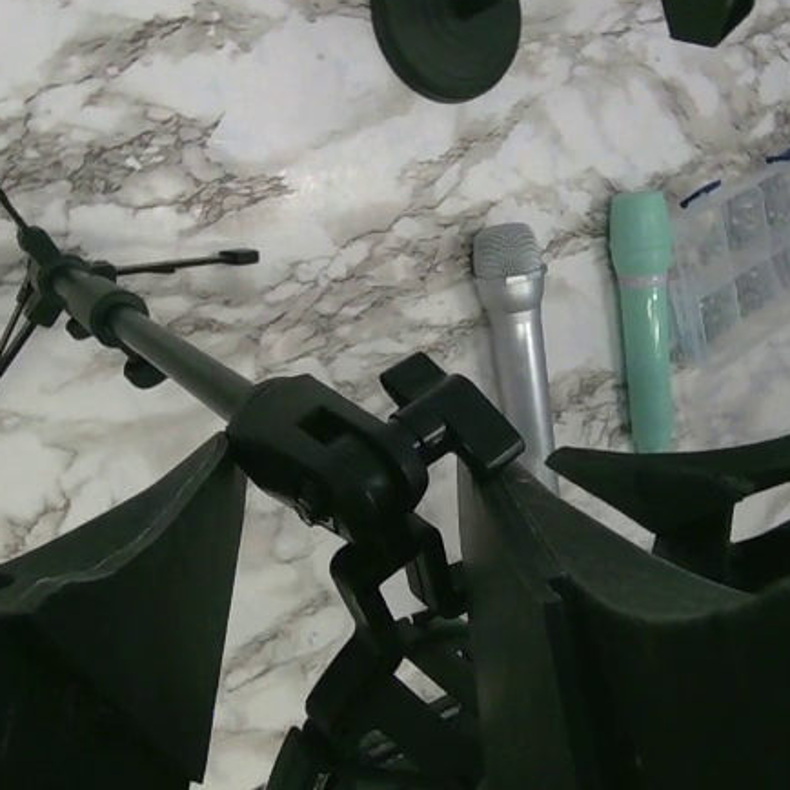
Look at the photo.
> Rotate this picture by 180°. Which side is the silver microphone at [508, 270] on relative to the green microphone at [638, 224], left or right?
right
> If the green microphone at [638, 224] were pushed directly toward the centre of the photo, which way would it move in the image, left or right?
left
